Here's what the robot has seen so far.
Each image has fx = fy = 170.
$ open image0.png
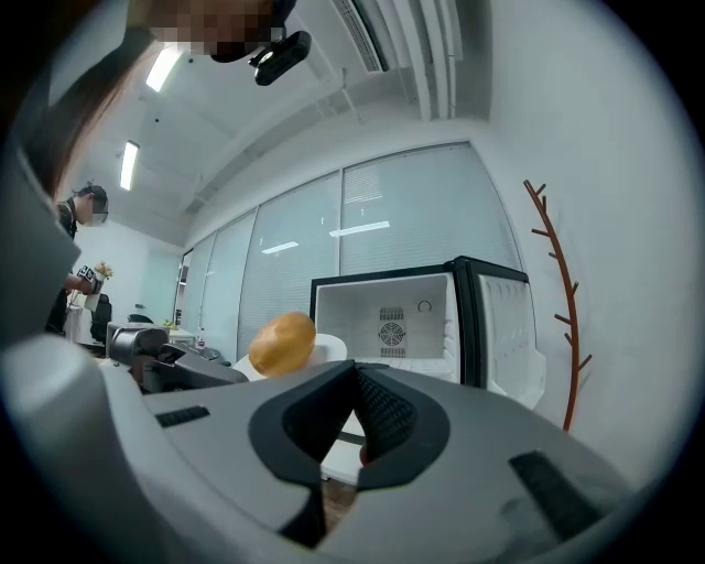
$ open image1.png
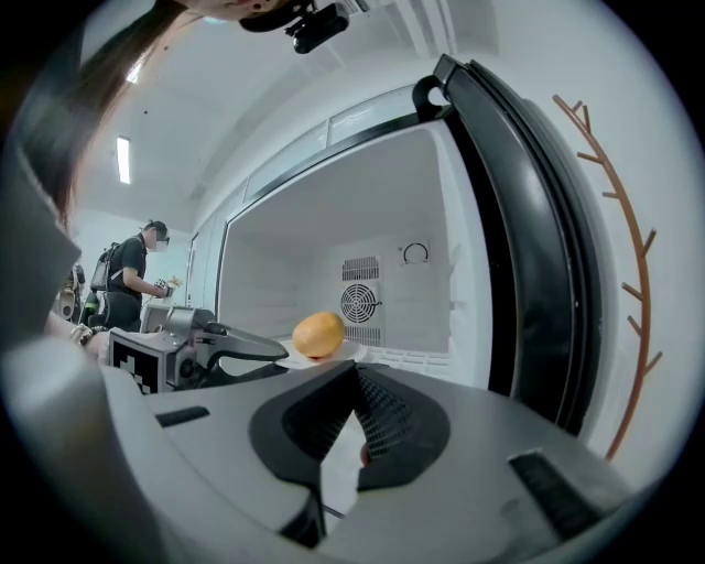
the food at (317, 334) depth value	0.20 m
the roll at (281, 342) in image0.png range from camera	0.15 m
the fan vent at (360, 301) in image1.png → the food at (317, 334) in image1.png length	0.15 m
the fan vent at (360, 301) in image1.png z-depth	0.33 m
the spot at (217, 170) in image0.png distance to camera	2.03 m
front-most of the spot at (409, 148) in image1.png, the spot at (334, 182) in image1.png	the spot at (409, 148) in image1.png
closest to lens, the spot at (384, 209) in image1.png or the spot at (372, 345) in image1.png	the spot at (384, 209) in image1.png
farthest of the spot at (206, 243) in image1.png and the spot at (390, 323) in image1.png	the spot at (206, 243) in image1.png
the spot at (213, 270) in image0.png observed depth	1.83 m
